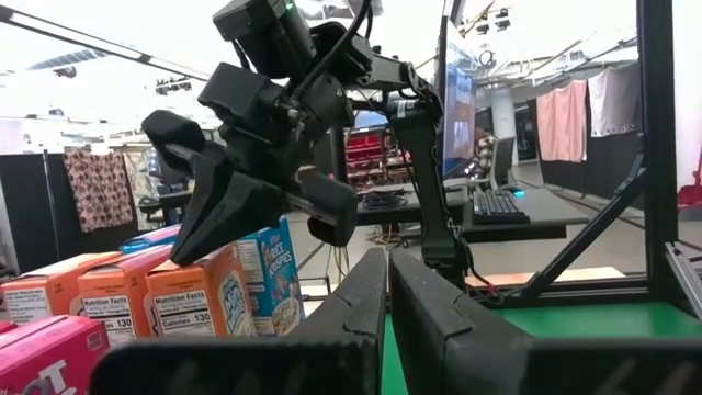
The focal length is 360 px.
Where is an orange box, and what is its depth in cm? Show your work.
Position in the image: (199, 291)
Opposite edges: (157, 310), (246, 288)
Apparent size = √((246 − 157)² + (310 − 288)²) = 92 px
True size ≈ 6.7 cm
Distance from the camera = focal length × true size / apparent size = 360 × 6.7 / 92 = 26.2 cm
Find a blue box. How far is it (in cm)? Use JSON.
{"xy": [267, 256], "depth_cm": 34.0}
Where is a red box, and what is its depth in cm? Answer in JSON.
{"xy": [52, 350], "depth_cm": 13.9}
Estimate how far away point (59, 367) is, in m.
0.139
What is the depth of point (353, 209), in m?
0.265
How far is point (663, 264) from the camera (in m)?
0.609
